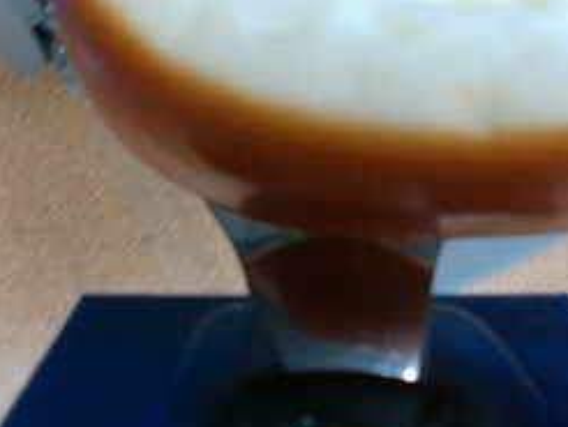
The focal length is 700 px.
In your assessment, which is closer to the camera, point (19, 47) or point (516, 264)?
point (19, 47)

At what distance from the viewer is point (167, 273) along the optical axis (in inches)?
14.58

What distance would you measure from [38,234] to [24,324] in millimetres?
47

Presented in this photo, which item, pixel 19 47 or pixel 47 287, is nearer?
pixel 19 47

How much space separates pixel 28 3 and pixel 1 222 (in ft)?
0.447

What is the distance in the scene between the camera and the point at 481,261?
1.165 feet

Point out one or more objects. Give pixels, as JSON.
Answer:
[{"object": "toast", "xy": [345, 65]}]

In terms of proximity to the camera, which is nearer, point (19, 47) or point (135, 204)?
point (19, 47)

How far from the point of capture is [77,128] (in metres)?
0.383

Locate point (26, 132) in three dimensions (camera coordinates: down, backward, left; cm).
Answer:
(-4.4, -38.1, 13.9)

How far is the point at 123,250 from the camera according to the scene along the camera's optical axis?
14.62 inches

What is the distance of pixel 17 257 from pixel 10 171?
0.046m

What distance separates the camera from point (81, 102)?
0.385 metres

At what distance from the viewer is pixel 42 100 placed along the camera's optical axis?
0.384 metres

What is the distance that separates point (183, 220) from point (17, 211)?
88mm

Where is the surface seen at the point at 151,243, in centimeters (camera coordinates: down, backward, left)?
(1.6, -37.3, 7.1)

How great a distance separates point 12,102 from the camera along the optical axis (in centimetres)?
38.3

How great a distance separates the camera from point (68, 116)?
0.383 metres
